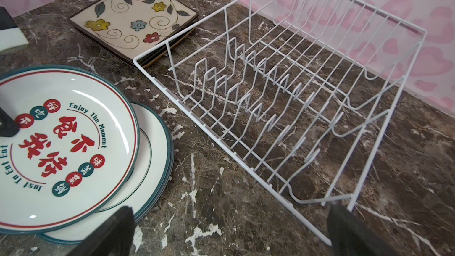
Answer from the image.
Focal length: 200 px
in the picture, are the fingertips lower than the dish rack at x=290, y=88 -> Yes.
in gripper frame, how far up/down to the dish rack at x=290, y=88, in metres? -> The gripper should go 0.08 metres down.
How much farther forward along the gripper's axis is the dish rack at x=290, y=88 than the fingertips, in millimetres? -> 345 millimetres along the approach axis.
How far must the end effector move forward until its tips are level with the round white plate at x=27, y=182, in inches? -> 5 inches along the approach axis.
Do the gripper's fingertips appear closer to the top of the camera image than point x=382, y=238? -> Yes.
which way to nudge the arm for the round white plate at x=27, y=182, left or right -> Pretty sure it's left.
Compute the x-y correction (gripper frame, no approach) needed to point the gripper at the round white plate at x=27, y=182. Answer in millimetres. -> Go 249 millimetres left and 106 millimetres down.
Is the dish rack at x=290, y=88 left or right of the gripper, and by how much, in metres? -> It's 0.14 metres right.
